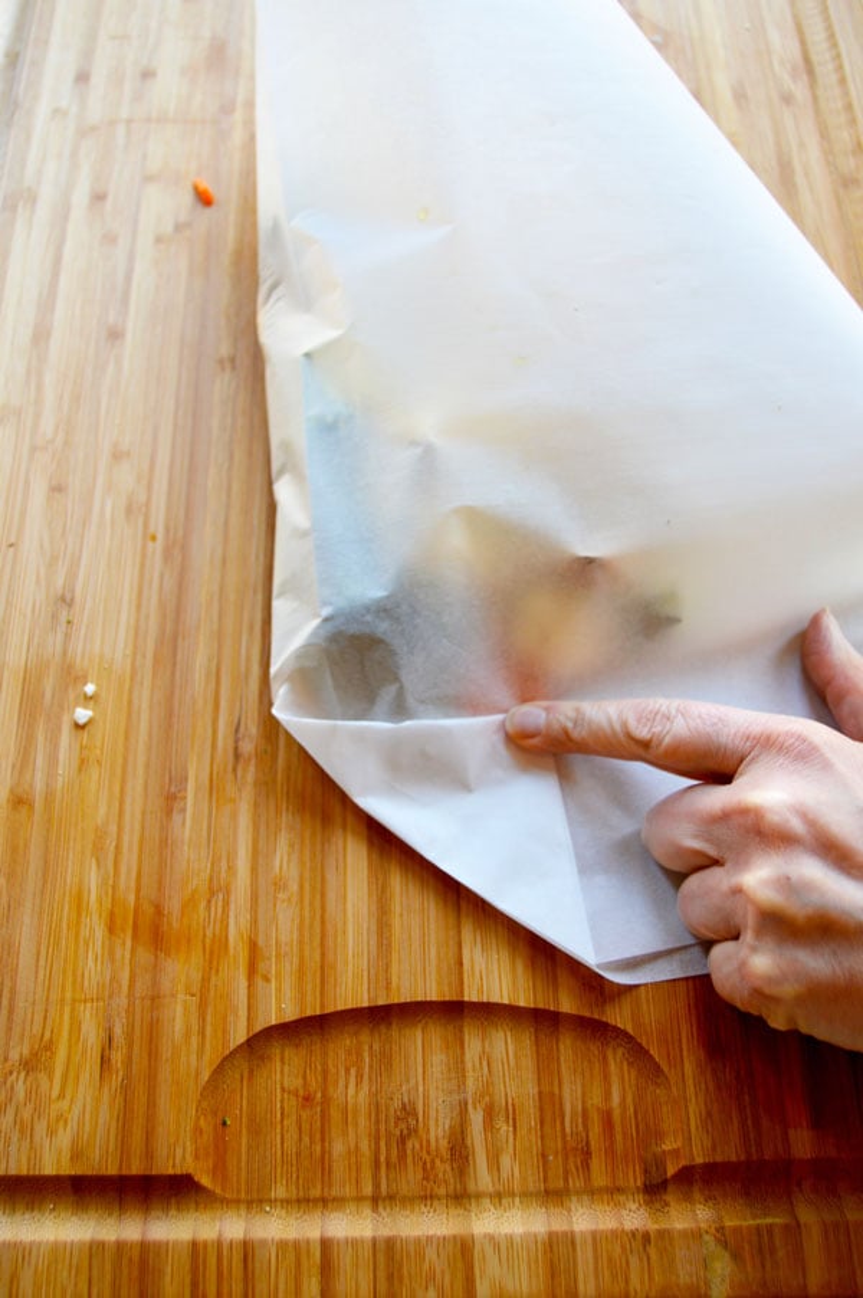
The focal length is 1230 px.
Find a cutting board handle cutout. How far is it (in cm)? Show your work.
Pixel: (435, 1105)
Endpoints: (197, 1114), (676, 1101)
Apparent size = √((676 − 197)² + (1114 − 1101)²) = 479 px
Physical size ≈ 13.0 cm
Distance from the camera = focal length × physical size ÷ apparent size = 1230 × 13.0 ÷ 479 = 33.4 cm
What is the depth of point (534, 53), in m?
0.372
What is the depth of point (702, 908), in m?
0.332
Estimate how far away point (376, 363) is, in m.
0.360
